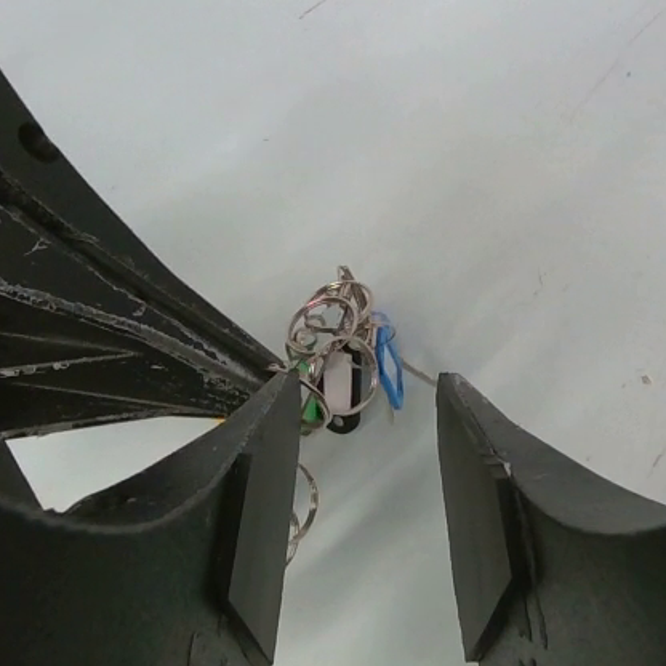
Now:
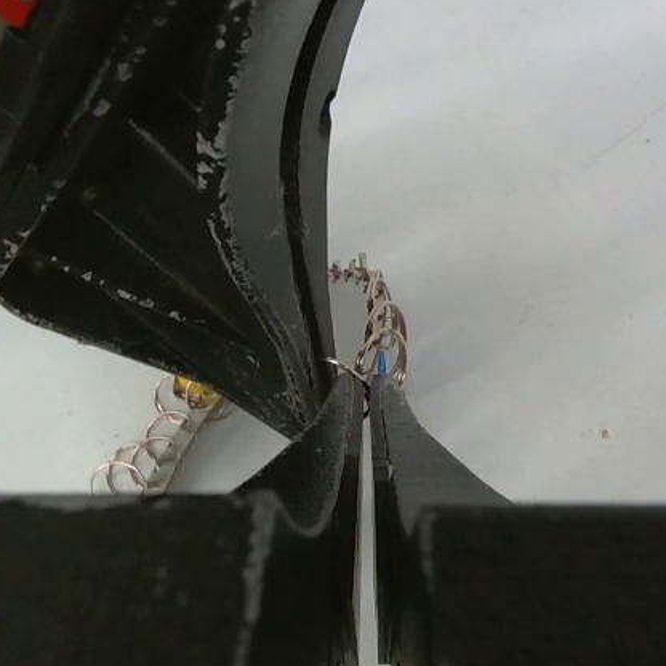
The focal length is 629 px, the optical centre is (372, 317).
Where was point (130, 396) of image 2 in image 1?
hidden
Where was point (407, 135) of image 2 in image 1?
[388, 144]
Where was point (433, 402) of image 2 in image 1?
hidden
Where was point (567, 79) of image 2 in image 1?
[533, 39]
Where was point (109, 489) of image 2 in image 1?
hidden
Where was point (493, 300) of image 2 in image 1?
[506, 278]
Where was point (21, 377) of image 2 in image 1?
[98, 462]
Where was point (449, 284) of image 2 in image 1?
[459, 274]
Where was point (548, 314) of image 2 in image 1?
[563, 277]
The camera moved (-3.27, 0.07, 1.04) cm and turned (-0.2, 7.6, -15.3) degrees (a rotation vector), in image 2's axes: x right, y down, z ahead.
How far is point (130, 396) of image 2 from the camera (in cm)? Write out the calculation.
In image 1: hidden, so can't triangulate
Depth by eye ≈ 27.5 cm
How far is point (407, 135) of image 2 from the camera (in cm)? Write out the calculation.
In image 1: (388, 144)
Lens distortion: small
Corrected for the turn = (388, 144) rotated by (0.2, -7.6, 15.3) degrees = (351, 141)
Disparity in x = 351 − 407 = -56 px
Pixels from centre = 351 − 372 = -21 px
Depth = (focal length × move right − pixels from centre × move ahead) ÷ disparity = (629 × (-3.27) − (-21) × 1.04) ÷ (-56) = (-2056.83 − (-21.84)) ÷ (-56) = -2034.99 ÷ (-56) = 36.3 cm
